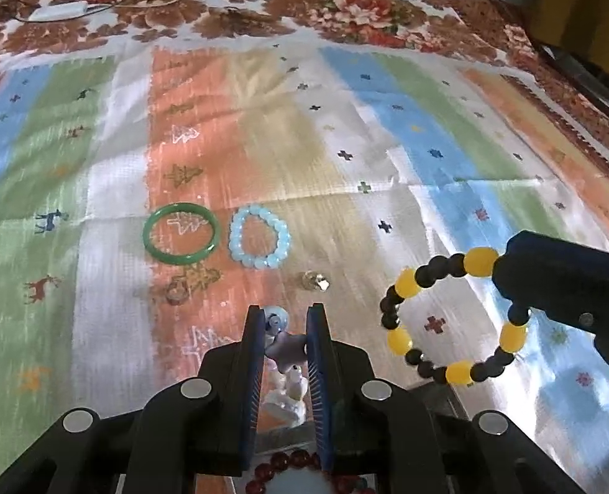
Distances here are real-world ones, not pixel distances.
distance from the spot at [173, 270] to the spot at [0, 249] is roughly 18.0 cm
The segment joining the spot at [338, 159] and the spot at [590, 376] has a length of 38.5 cm.
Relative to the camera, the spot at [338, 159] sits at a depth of 44.6 cm.
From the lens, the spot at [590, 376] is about 30.3 cm away.
